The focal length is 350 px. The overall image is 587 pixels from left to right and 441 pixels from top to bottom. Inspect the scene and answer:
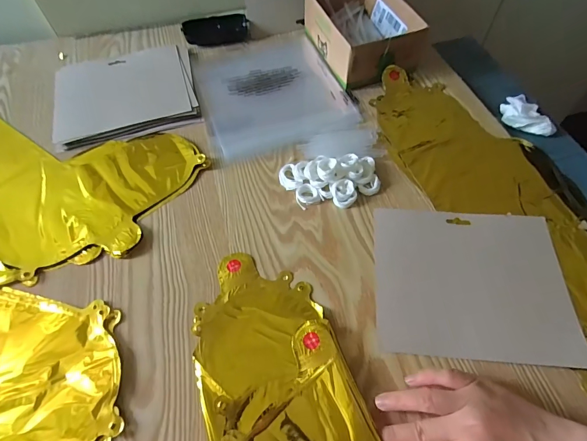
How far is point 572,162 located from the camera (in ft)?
1.584

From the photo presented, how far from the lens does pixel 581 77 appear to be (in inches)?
48.36

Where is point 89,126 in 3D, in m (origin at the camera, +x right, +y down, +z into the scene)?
(-0.300, -0.138, 0.514)

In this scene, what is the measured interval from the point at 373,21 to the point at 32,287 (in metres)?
0.642

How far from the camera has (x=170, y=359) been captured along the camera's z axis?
0.338 meters

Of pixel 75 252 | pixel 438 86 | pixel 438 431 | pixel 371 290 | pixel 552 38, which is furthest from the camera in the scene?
pixel 552 38

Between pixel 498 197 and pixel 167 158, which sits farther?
pixel 167 158

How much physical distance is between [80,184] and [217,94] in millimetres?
237

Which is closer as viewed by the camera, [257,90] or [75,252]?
[75,252]

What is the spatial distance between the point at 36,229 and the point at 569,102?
167.1cm

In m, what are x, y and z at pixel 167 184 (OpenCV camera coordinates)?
(-0.164, -0.047, 0.454)

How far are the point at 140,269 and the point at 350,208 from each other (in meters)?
0.253

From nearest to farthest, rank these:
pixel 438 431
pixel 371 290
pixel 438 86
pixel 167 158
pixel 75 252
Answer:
pixel 438 431
pixel 371 290
pixel 75 252
pixel 167 158
pixel 438 86

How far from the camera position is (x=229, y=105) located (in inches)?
21.02

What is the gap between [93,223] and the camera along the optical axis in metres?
0.421

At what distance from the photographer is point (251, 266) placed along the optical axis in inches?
15.22

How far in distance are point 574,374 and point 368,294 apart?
0.637ft

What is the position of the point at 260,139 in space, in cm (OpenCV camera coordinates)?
(-4.7, -11.5, 49.6)

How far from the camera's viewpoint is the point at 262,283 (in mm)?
374

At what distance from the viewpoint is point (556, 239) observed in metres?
0.389

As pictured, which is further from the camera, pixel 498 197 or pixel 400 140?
pixel 400 140

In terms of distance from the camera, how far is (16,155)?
1.628 ft

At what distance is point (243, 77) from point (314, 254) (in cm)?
34.1
